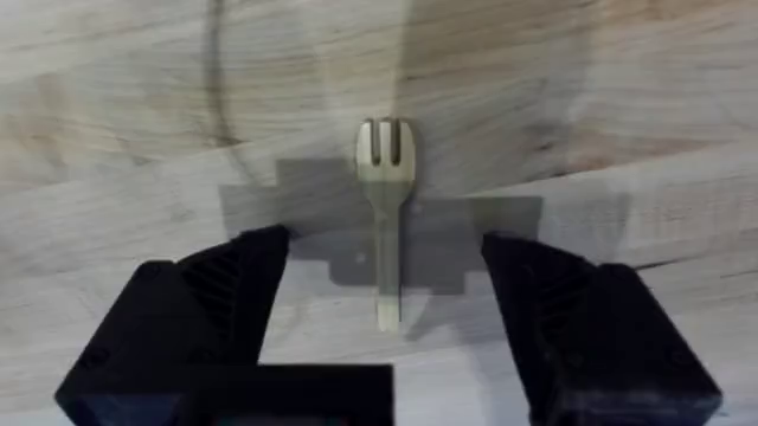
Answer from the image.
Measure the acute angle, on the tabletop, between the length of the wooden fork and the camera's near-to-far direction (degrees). 4°
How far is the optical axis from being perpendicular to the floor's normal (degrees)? 62°
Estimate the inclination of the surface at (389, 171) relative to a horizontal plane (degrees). 7°
